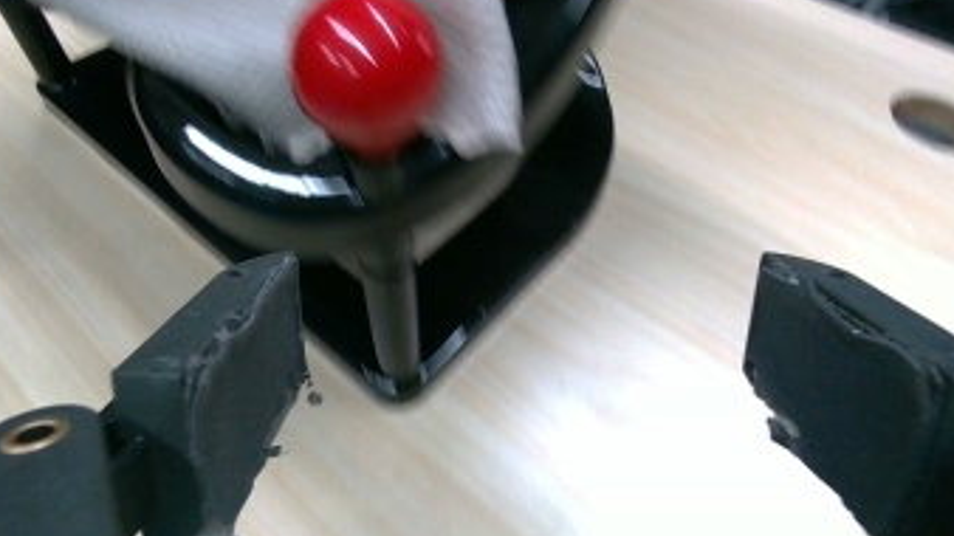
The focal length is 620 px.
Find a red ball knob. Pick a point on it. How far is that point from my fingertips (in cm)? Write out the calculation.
Where the fingertips would meet: pixel (519, 286), depth ≈ 11.2 cm
Red ball knob: pixel (368, 49), depth ≈ 11.0 cm
Forward = object depth − fingertip depth = 11.0 − 11.2 = -0.2 cm
Right of the fingertips ≈ -2.7 cm
Down from the fingertips ≈ -4.3 cm
Distance = √(forward² + right² + down²) = √((-0.2)² + (-2.7)² + (-4.3)²) = 5.1 cm
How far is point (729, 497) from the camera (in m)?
0.210
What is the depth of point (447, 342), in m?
0.234
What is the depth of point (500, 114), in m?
0.134
